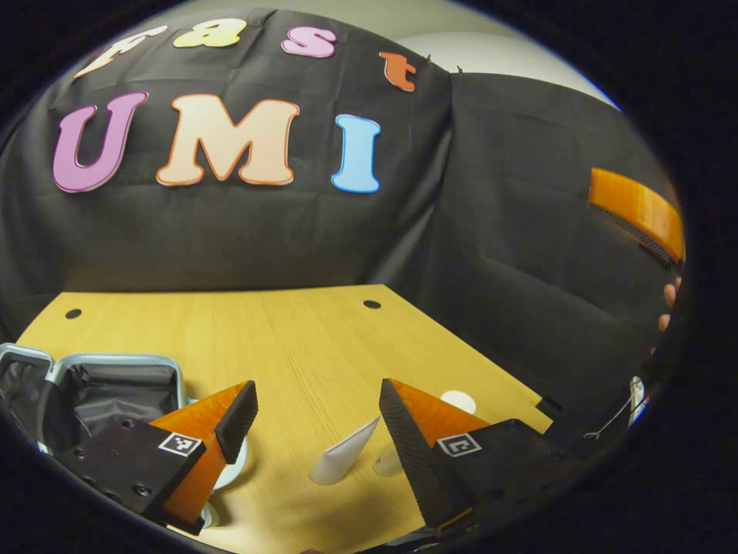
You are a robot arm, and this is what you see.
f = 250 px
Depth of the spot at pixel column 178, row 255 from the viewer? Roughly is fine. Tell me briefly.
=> Approximately 50 cm.
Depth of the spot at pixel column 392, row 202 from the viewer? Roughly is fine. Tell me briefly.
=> Approximately 81 cm.
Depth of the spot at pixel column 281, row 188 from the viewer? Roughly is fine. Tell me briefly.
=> Approximately 59 cm.
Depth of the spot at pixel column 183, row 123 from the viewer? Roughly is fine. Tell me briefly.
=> Approximately 35 cm.
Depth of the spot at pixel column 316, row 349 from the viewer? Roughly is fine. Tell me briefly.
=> Approximately 45 cm.
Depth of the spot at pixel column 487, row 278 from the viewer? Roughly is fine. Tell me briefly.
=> Approximately 81 cm.
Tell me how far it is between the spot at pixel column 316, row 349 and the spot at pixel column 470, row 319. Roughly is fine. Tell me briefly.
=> Around 66 cm.
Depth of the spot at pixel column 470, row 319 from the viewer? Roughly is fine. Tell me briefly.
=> About 88 cm from the camera.
